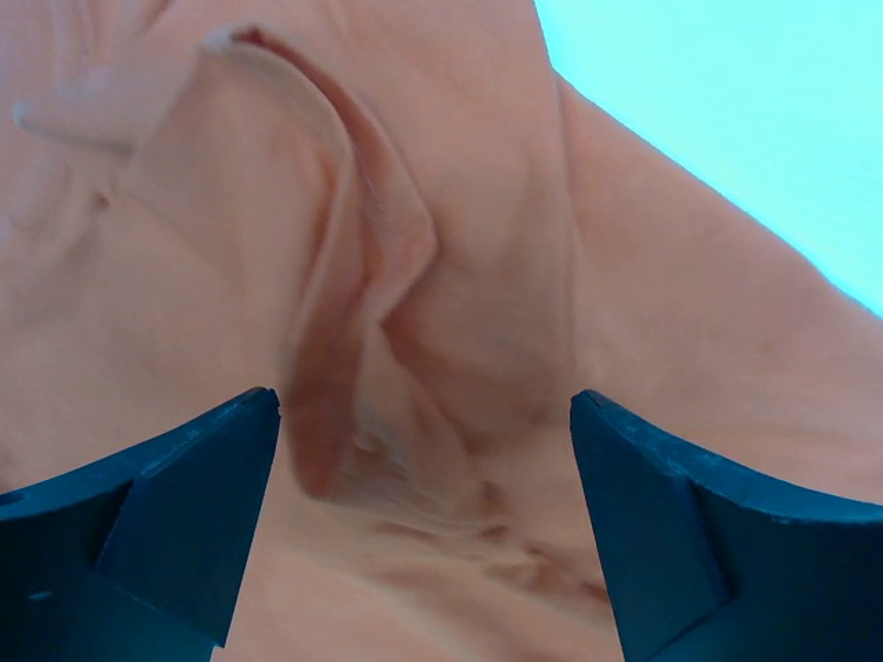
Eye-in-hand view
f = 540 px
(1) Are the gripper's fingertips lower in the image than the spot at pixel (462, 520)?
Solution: No.
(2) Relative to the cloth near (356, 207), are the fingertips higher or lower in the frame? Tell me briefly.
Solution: The fingertips are lower in the frame.
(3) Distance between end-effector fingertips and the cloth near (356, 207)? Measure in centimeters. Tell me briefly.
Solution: Estimated at 5.9 centimeters.
